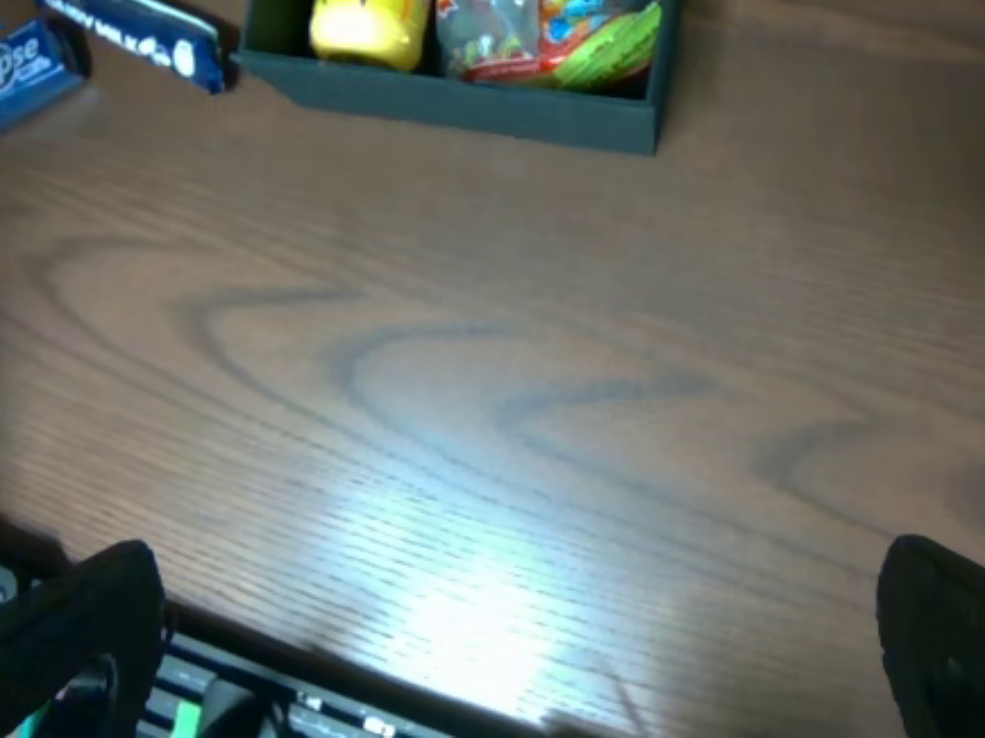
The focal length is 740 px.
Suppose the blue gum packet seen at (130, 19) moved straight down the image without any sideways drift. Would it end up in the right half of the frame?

No

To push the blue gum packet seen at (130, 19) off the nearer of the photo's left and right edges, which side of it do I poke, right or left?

Right

